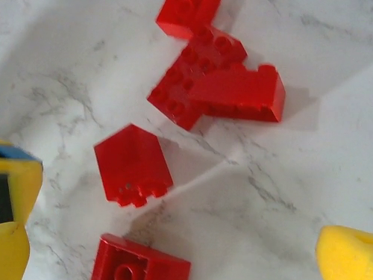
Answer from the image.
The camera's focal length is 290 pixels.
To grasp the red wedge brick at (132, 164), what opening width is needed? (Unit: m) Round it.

approx. 0.04 meters

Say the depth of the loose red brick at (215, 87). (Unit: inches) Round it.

approx. 6 inches

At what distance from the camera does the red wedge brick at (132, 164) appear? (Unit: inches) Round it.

approx. 7 inches

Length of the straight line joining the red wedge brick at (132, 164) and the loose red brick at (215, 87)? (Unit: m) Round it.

approx. 0.07 meters

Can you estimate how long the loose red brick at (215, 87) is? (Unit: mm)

approx. 51 millimeters

